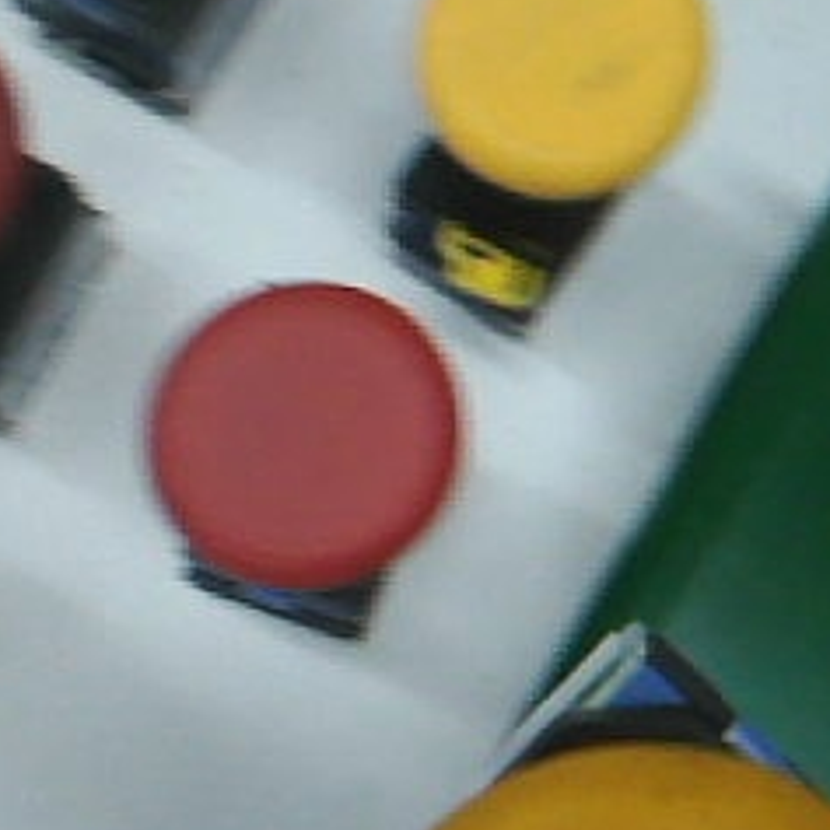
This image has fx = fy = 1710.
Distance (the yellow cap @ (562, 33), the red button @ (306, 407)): 58 millimeters
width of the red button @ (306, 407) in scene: 36 millimeters
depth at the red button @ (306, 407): 205 millimeters
